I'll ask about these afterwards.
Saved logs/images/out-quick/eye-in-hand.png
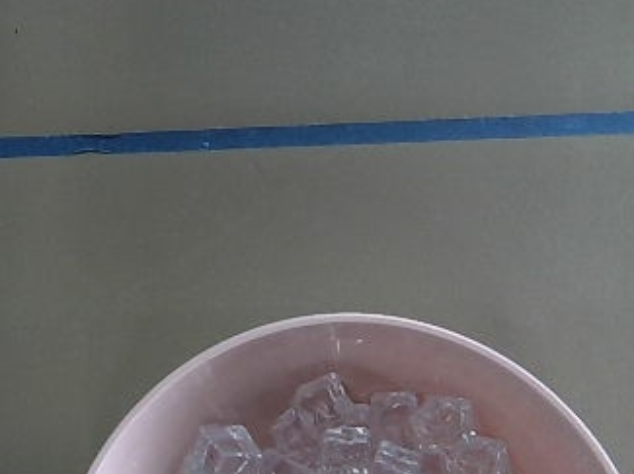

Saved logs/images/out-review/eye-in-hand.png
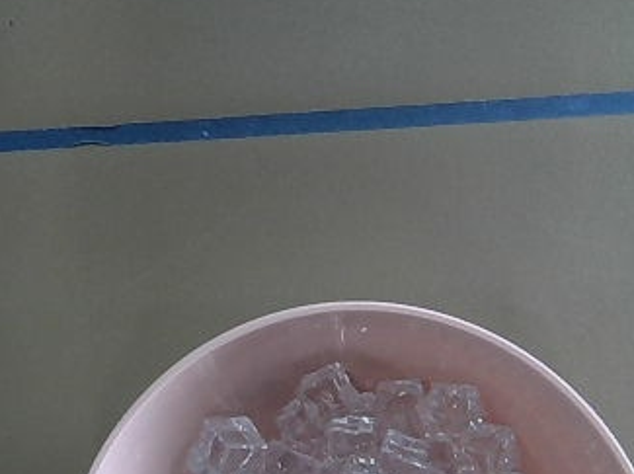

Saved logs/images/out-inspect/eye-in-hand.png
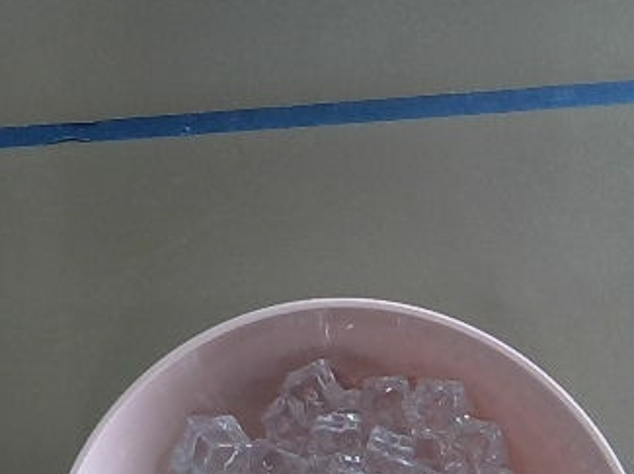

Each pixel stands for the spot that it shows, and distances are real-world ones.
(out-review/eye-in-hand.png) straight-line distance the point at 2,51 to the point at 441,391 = 10.3 in
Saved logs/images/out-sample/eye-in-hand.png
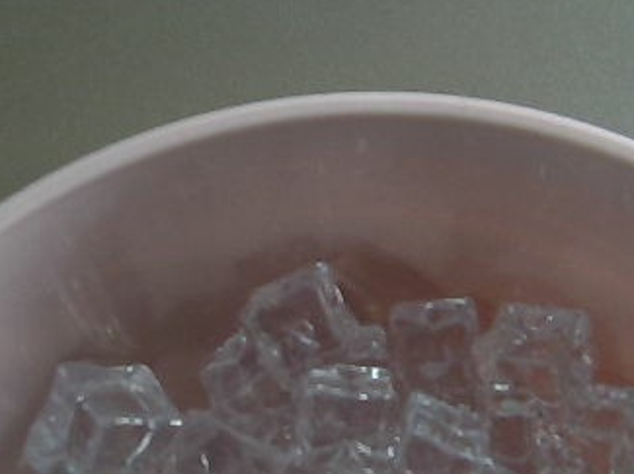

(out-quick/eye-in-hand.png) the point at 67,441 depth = 15.9 in
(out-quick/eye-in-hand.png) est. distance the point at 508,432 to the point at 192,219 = 6.8 in
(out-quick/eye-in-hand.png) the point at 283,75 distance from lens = 17.0 in
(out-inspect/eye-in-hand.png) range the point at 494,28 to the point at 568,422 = 7.7 in
